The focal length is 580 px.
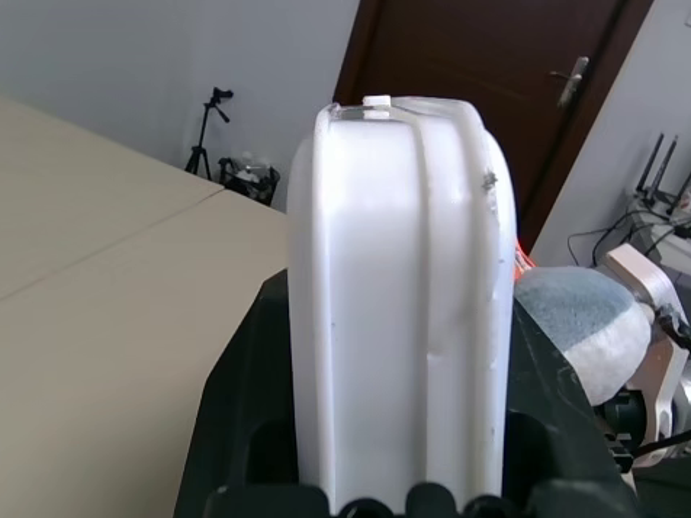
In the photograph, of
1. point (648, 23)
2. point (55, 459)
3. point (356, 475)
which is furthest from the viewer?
point (648, 23)

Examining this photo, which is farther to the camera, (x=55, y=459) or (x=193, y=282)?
(x=193, y=282)

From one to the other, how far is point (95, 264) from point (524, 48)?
188.8 centimetres

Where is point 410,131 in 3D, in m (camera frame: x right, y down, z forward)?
(0.008, -0.017, 0.075)

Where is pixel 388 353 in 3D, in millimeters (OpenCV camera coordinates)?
(5, 12, 71)

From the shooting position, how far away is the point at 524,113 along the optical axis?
2.133 m

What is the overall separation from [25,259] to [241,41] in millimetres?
1999

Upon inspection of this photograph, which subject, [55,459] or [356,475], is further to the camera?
[55,459]

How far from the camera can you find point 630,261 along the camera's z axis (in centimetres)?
33.1

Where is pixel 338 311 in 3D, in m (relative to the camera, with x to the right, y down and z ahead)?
(-0.001, 0.006, 0.069)

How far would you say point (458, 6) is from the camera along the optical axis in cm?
205.6

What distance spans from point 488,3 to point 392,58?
389 mm

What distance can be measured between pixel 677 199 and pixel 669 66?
45.8 cm

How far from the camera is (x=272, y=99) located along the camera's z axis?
238.6 centimetres

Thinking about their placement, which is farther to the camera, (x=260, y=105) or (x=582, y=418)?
(x=260, y=105)

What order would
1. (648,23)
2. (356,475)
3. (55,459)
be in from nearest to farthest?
(356,475)
(55,459)
(648,23)

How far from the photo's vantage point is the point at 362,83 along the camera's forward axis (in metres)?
2.255

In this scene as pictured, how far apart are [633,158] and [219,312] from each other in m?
1.953

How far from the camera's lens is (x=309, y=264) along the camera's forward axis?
6.9 centimetres

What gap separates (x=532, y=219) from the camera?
7.396 feet

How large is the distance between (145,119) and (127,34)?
378mm

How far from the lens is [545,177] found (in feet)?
7.153

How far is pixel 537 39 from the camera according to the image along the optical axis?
6.656 ft
